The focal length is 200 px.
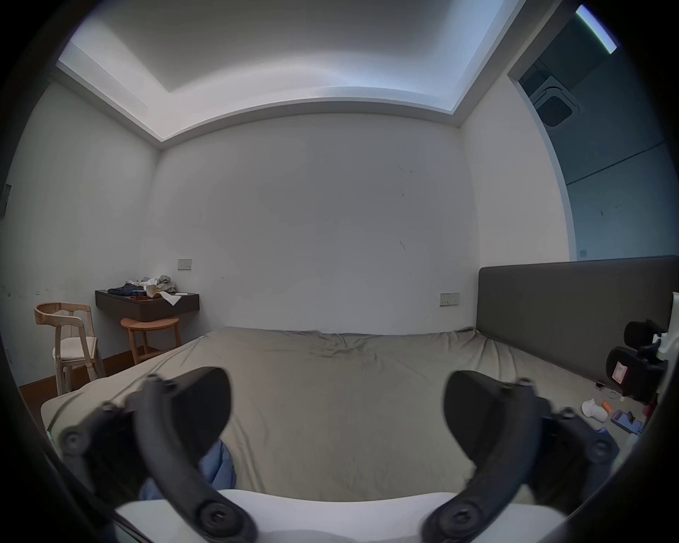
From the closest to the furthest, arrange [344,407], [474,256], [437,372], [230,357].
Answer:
[344,407] < [437,372] < [230,357] < [474,256]

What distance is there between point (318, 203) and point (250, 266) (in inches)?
27.09

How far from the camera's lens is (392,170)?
140.3 cm

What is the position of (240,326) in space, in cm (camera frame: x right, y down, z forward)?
(-77.4, 41.8, 141.0)

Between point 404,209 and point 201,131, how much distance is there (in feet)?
6.968

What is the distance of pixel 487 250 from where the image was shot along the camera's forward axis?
127.4 centimetres

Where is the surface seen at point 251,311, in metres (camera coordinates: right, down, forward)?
(-0.663, 0.296, 1.410)

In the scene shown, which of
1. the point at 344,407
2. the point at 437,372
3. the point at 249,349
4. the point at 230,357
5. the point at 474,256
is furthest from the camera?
the point at 474,256

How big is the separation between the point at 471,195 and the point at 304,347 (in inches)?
67.36

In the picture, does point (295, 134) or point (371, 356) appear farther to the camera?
point (295, 134)

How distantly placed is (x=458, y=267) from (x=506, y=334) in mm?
625

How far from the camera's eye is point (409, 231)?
1.391 meters

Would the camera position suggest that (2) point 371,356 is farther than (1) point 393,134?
No

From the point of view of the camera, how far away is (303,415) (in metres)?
0.513

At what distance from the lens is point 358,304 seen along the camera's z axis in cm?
139.2

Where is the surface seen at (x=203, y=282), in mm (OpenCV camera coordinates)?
(-1135, 85, 1426)

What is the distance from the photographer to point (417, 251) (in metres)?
1.387

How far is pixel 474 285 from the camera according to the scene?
4.456 ft

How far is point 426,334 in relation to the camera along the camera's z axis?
4.376 feet

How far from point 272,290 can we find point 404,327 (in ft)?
3.288

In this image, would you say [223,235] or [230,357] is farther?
[223,235]

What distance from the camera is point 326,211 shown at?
1.412m

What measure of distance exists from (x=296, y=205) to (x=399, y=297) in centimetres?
100.1
